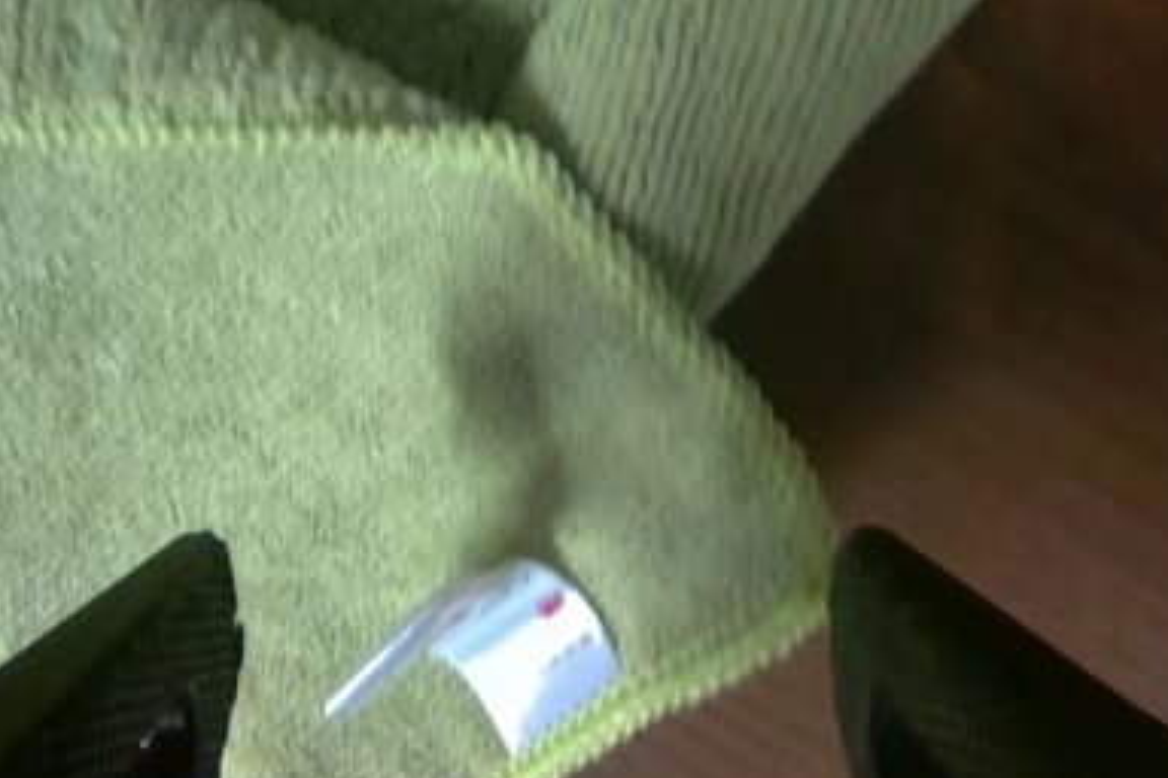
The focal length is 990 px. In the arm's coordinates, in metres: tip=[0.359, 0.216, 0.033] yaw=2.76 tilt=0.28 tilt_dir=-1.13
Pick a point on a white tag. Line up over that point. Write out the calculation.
White tag: at (506, 627)
Where the gripper would land: (571, 464)
Gap right in the picture ~ -0.008 m
Gap up in the picture ~ -0.024 m
Picture right, in the arm's axes = (cos(yaw), sin(yaw)) = (cos(2.76), sin(2.76)) = (-0.928, 0.372)
Picture up, in the arm's axes = (-sin(yaw), cos(yaw)) = (-0.372, -0.928)
Move = gap right * picture right + gap up * picture up = -0.008 * (-0.928, 0.372) + (-0.024) * (-0.372, -0.928) = (0.016, 0.019) m
New position = tip + move = (0.359, 0.216) + (0.016, 0.019) = (0.375, 0.235) m
Length of the move = sqrt(0.016**2 + 0.019**2) = 0.025 m
Lined up to begin with (within 0.02 m)? 0.025 >= 0.02, so no
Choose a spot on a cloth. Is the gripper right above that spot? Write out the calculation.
Cloth: at (235, 68)
Where the gripper would land: (571, 464)
Gap right in the picture ~ -0.038 m
Gap up in the picture ~ 0.048 m
Picture right, in the arm's axes = (cos(yaw), sin(yaw)) = (cos(2.76), sin(2.76)) = (-0.928, 0.372)
Picture up, in the arm's axes = (-sin(yaw), cos(yaw)) = (-0.372, -0.928)
Move = gap right * picture right + gap up * picture up = -0.038 * (-0.928, 0.372) + 0.048 * (-0.372, -0.928) = (0.017, -0.059) m
New position = tip + move = (0.359, 0.216) + (0.017, -0.059) = (0.376, 0.157) m
Length of the move = sqrt(0.017**2 + (-0.059)**2) = 0.061 m
Lined up (within 0.02 m)? 0.061 >= 0.02, so no
